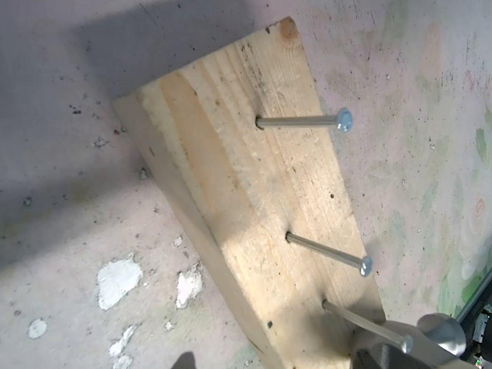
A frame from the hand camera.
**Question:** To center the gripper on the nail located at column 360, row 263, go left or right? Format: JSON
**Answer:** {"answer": "right"}

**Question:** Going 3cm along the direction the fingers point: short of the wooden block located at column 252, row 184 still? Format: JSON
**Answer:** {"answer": true}

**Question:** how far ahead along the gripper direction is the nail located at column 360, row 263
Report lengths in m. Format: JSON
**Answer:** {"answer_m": 0.029}

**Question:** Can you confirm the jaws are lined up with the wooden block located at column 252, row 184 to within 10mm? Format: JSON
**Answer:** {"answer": false}

